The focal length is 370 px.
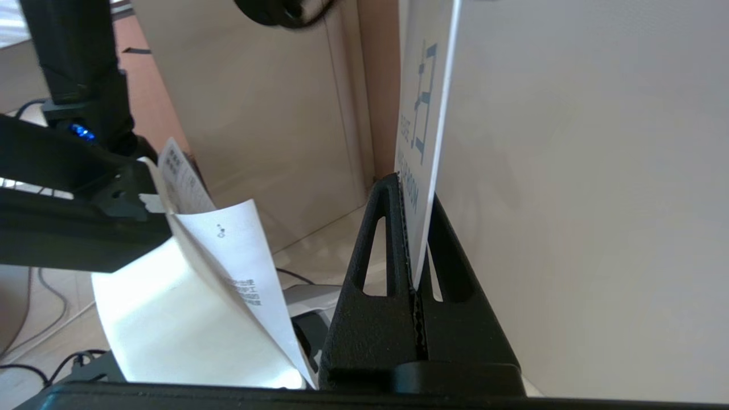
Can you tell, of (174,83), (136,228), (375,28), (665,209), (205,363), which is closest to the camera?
(136,228)

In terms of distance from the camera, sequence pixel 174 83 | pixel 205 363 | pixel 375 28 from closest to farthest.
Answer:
pixel 205 363, pixel 174 83, pixel 375 28

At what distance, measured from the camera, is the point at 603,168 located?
38.8 centimetres

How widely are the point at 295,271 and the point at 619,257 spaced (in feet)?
2.66

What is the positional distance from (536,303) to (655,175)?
1.149ft

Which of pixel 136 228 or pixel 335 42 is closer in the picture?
pixel 136 228

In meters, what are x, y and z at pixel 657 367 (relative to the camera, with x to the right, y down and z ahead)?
(0.394, 0.216, 0.487)

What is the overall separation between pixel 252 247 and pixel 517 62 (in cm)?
34.3

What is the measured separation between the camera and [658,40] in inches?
11.32

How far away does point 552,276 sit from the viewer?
55.8 centimetres

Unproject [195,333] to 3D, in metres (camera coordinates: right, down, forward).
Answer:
(-0.127, 0.095, 0.275)

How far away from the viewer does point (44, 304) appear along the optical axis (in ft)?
3.39

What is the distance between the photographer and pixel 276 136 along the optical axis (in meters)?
0.88

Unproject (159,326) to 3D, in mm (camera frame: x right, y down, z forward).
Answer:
(-145, 84, 257)

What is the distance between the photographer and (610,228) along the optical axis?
42.2 cm

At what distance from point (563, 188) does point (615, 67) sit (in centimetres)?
16.2

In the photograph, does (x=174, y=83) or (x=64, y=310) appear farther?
(x=64, y=310)

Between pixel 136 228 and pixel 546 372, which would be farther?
pixel 546 372

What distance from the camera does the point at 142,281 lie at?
0.25 m

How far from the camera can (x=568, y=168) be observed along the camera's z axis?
42.6cm

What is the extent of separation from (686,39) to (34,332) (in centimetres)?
141.5

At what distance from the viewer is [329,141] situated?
3.229 feet

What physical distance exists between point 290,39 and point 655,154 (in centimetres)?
67.9
